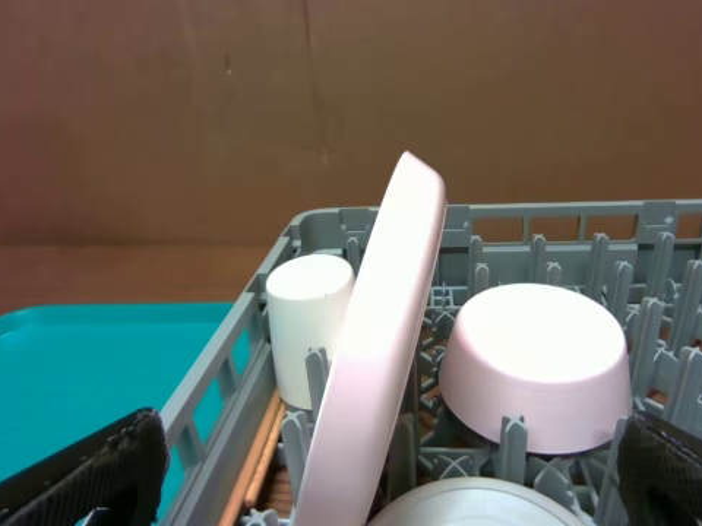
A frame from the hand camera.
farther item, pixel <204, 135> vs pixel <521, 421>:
pixel <204, 135>
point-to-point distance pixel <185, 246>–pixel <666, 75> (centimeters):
63.5
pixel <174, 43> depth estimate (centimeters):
57.0
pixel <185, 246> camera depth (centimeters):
68.4
